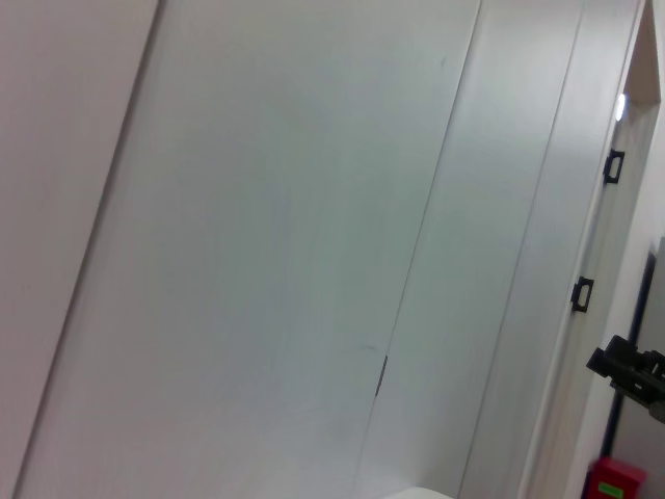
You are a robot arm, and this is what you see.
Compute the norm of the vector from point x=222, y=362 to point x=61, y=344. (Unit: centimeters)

I'd say 12.8 centimeters.

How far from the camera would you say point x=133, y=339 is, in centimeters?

The camera is 39.1 centimeters from point x=133, y=339.

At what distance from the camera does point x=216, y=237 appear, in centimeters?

I'd estimate 42.4 centimeters.

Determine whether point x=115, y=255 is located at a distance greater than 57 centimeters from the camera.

nope

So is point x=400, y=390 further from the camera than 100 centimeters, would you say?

nope

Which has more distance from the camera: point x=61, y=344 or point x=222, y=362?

I'd go with point x=222, y=362.

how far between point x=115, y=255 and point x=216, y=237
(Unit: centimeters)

roughly 7.5 centimeters

